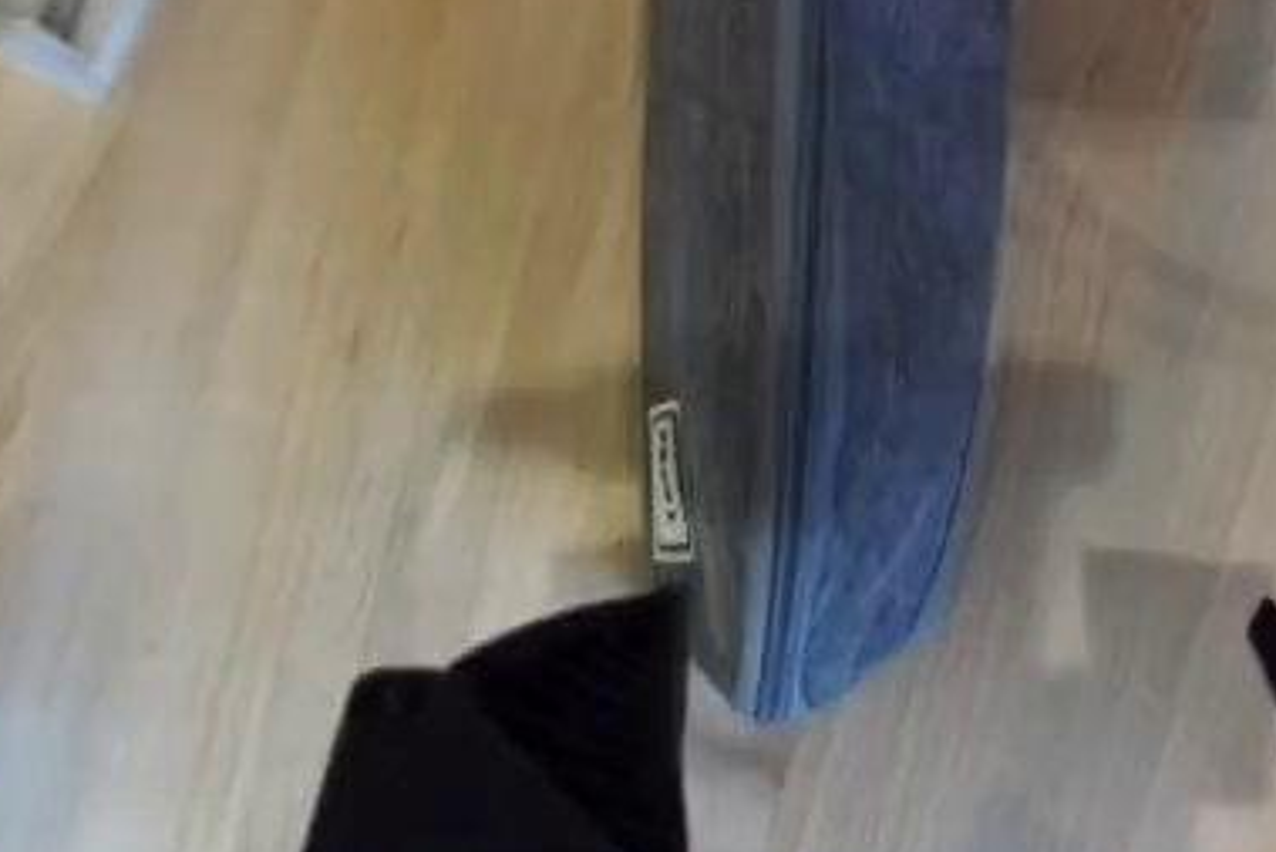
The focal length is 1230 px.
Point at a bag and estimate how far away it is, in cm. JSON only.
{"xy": [826, 25], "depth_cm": 23.3}
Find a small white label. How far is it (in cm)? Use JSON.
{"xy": [671, 503], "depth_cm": 28.4}
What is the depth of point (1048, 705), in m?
0.322
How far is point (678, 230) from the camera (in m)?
0.272
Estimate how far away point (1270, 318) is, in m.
0.314
